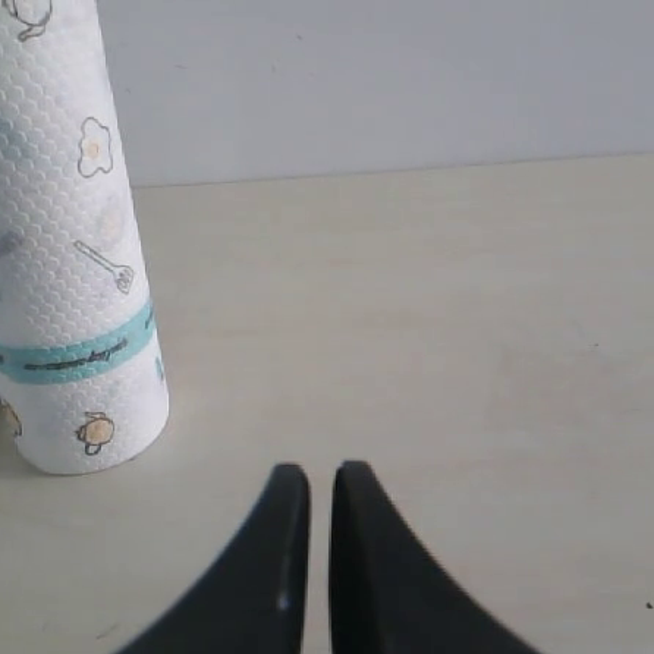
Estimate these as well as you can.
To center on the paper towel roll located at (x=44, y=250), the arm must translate left.
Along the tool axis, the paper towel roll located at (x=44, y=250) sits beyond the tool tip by 7.7 in.
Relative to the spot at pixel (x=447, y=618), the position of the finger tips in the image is higher.
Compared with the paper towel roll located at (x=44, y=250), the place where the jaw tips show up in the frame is lower.
